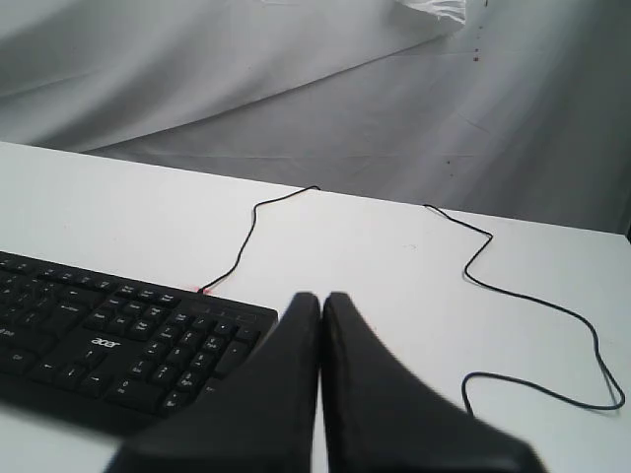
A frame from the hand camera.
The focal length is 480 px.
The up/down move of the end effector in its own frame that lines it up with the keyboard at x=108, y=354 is 15 cm down.
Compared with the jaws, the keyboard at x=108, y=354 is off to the left.
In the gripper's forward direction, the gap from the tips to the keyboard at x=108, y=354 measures 21 cm.
